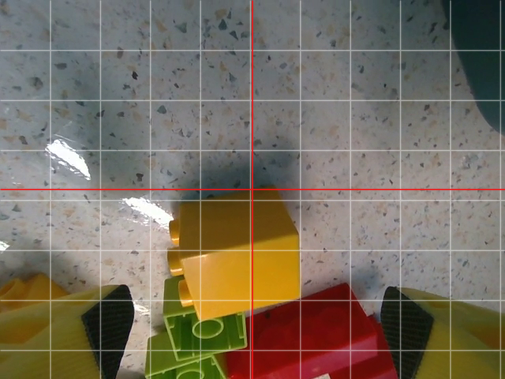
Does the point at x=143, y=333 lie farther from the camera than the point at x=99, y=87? yep
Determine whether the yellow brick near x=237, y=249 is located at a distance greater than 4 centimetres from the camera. yep
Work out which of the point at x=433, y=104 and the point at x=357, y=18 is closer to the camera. the point at x=357, y=18
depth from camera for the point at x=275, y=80 10.2 centimetres
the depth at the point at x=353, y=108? 11.3 centimetres
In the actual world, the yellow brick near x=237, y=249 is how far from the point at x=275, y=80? 5.7 centimetres
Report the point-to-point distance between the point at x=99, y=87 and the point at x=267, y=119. 5.5 centimetres
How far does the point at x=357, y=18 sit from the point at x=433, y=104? 4.7 centimetres
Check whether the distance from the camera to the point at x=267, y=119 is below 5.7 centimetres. nope
